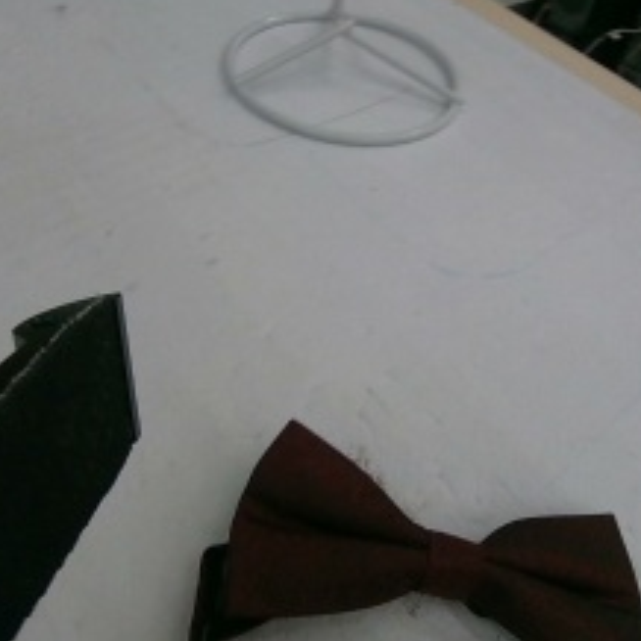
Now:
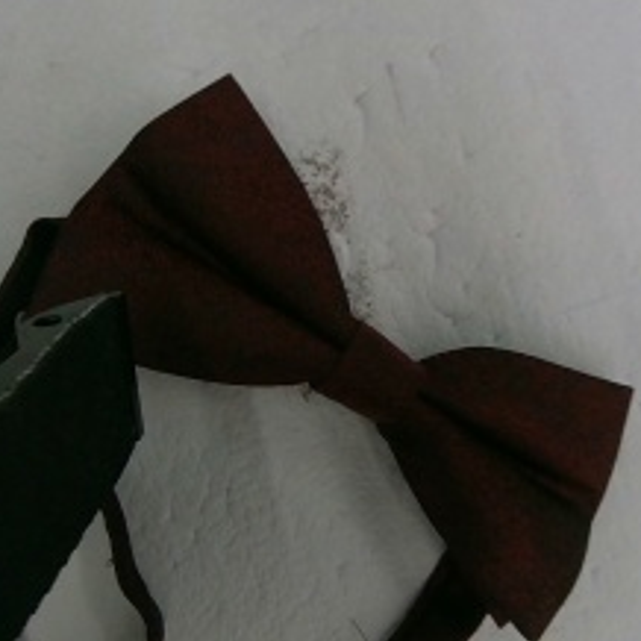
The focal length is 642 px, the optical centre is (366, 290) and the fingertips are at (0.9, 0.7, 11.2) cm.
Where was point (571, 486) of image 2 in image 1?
[617, 597]
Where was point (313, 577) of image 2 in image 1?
out of view
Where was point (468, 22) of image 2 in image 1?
[401, 349]
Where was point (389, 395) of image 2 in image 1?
[468, 564]
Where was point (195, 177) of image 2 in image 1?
[296, 482]
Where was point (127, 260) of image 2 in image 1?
[271, 552]
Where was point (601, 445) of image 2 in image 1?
[615, 558]
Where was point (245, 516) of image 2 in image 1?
out of view
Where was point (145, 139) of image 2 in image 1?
[259, 472]
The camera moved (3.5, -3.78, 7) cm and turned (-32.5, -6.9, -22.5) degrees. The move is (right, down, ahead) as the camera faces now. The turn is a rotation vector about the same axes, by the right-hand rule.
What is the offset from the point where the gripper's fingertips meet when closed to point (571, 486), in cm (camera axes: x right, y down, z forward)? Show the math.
Match in image 1: (617, 597)
Lens distortion: small
Corrected for the turn = (617, 597) rotated by (32.5, 6.9, 22.5) degrees = (612, 304)
Disparity in y = 304 - 486 = -182 px
Pixels from centre = 304 - 290 = 14 px
Depth = (focal length * move down - pixels from centre * move ahead) / disparity = (642 * (-3.78) - 14 * 7) / (-182) = (-2426.76 - 98) / (-182) = -2524.76 / (-182) = 13.9 cm
Right of the camera = (x - centre x) * depth / focal length = (571 - 366) * 13.9 / 642 = 4.4 cm
Down from the camera = (y - centre y) * depth / focal length = (486 - 290) * 13.9 / 642 = 4.2 cm
Offset = (right, down, depth) - fingertips = (4.4, 4.2, 13.9) - (0.9, 0.7, 11.2) = (3.5, 3.5, 2.7) cm
If I closed now, would that point be between the fingertips? no
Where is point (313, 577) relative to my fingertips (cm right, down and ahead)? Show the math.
Match in image 1: out of view, so can't triangulate
Estimated depth ≈ 13.4 cm
Right of the camera = (x - centre x) * depth / focal length = (313 - 366) * 13.4 / 642 = -1.1 cm
Down from the camera = (y - centre y) * depth / focal length = (577 - 290) * 13.4 / 642 = 6.0 cm
Offset = (right, down, depth) - fingertips = (-1.1, 6.0, 13.4) - (0.9, 0.7, 11.2) = (-2.0, 5.3, 2.2) cm
If I closed now, would that point be between the fingertips? no
